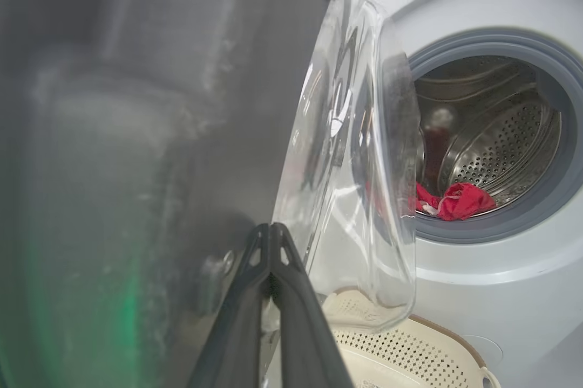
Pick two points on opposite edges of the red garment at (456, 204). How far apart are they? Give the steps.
Real span ~ 6.9 cm
Edge pixels: (456, 184), (456, 219)
Span in the image = 219 - 184 = 35 px
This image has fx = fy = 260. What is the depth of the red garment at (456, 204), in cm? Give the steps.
Distance = focal length * real span / span in the image = 260 * 6.9 / 35 = 51.3 cm
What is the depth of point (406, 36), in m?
0.374
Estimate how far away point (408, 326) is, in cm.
52.8
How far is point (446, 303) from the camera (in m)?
0.503
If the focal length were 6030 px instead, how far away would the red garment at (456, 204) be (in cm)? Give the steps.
Distance = focal length * real span / span in the image = 6030 * 6.9 / 35 = 1188.8 cm
